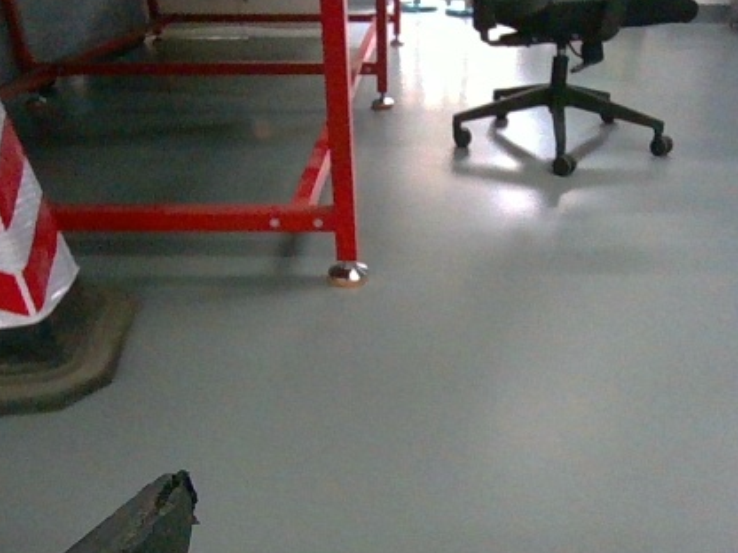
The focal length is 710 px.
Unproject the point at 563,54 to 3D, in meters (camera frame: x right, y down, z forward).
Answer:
(0.579, -0.661, 2.137)

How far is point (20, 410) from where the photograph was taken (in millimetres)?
1064

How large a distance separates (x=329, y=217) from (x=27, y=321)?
0.54 metres

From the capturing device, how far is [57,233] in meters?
1.21

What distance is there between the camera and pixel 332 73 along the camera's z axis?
121.3 cm

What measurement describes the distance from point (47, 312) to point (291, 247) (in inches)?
22.49

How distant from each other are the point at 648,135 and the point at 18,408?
1.98 m

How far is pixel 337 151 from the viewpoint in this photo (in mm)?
1282

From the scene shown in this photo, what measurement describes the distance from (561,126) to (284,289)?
103.4 cm

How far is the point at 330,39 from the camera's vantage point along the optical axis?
1194 mm

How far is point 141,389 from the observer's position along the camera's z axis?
1.11m

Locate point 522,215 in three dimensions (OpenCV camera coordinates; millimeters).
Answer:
(368, -145, 1699)

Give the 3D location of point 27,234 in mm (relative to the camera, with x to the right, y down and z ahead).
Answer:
(-515, -61, 1109)

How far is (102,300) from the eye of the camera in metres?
1.31

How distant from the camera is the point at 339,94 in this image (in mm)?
1238

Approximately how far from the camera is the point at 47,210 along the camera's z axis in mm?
1187
